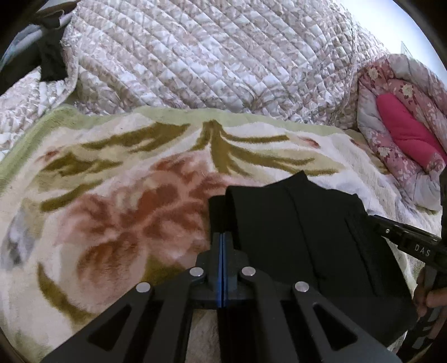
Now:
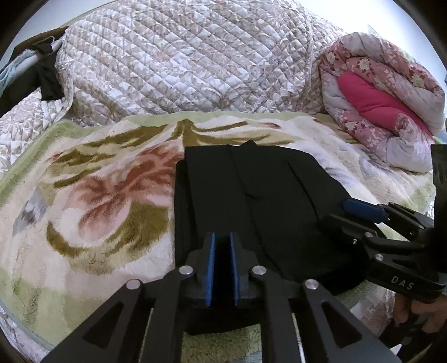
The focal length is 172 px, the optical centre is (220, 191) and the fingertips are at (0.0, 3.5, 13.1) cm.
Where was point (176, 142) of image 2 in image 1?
[203, 154]
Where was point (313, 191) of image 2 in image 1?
[368, 257]
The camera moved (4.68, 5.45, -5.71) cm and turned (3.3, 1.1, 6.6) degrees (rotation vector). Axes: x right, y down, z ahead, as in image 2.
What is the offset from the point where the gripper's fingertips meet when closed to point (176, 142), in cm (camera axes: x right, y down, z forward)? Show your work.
In image 1: (203, 154)
Lens distortion: too large to triangulate
Depth by eye ≈ 29.4 cm
Right of the camera ≈ -8.1 cm
Down from the camera ≈ -9.0 cm
Offset = (right, down, depth) - fingertips = (-8.1, -9.0, 29.4) - (0.0, 3.5, 13.1) = (-8.1, -12.5, 16.3) cm
Between the fingers? no
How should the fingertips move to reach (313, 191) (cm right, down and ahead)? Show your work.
In image 1: (368, 257)
Lens distortion: too large to triangulate
Depth by eye ≈ 16.8 cm
Right of the camera ≈ 10.1 cm
Down from the camera ≈ 0.0 cm
Offset = (right, down, depth) - fingertips = (10.1, 0.0, 16.8) - (0.0, 3.5, 13.1) = (10.1, -3.5, 3.7) cm
Between the fingers? no
